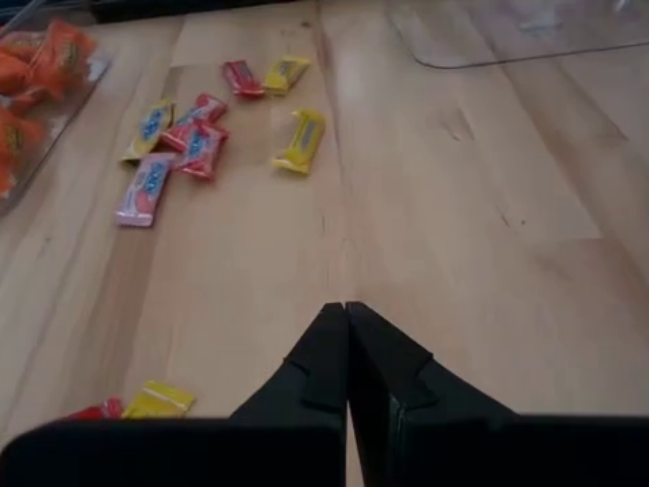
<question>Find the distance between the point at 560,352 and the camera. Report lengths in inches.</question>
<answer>about 7.7 inches</answer>
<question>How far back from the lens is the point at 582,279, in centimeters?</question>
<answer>about 22.1 centimeters</answer>
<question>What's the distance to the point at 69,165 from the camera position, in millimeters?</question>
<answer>about 301 millimeters</answer>
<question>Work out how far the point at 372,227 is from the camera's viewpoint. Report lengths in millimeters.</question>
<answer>about 249 millimeters</answer>
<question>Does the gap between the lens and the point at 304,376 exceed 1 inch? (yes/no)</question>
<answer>yes</answer>
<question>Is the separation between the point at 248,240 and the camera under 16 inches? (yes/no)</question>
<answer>yes</answer>
